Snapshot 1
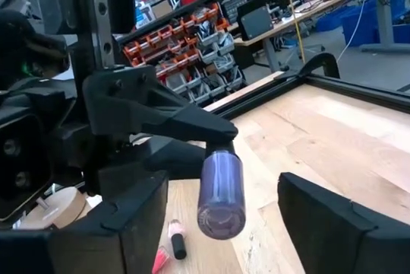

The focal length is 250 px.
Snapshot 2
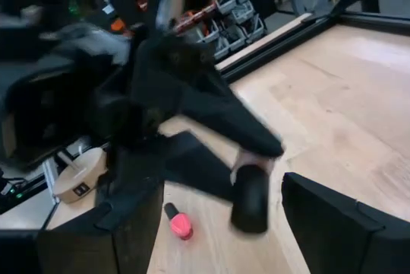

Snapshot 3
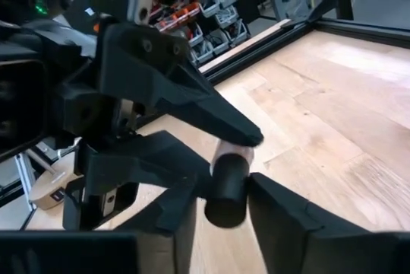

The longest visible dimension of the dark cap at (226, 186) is 1.2 in.
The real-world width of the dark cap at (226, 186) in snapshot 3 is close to 0.5 in.
